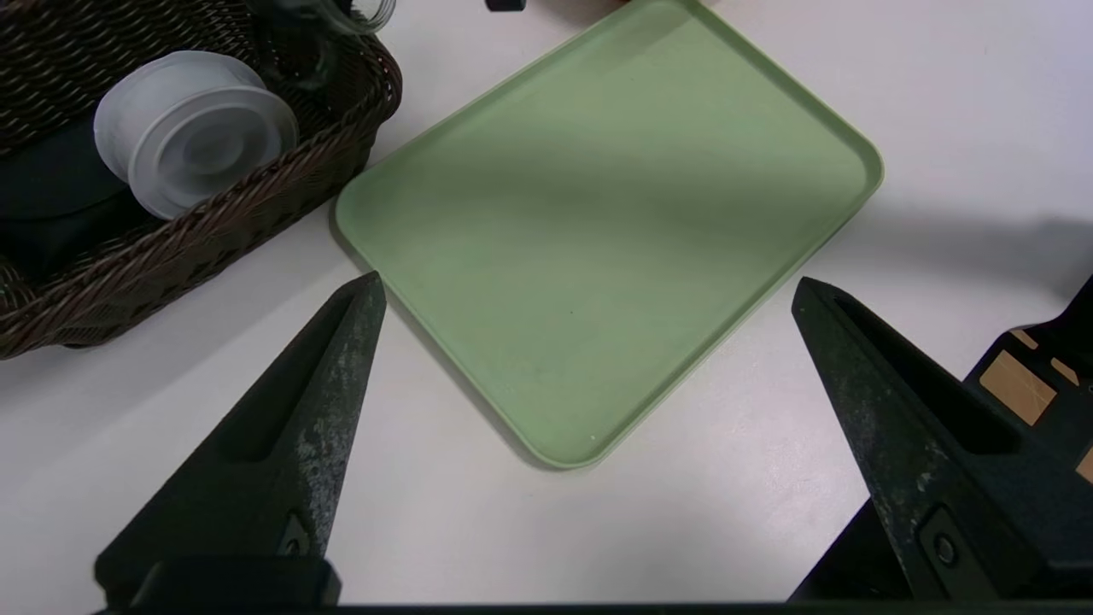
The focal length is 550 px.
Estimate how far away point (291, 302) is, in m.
0.387
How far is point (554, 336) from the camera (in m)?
0.387
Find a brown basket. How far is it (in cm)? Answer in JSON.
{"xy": [78, 43], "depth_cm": 35.3}
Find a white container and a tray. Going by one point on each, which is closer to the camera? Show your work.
White container: pixel (195, 125), depth ≈ 31.1 cm
Tray: pixel (590, 220), depth ≈ 42.3 cm
Compare the depths: 31.1 < 42.3
Closer to the camera: white container
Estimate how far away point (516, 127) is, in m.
0.448
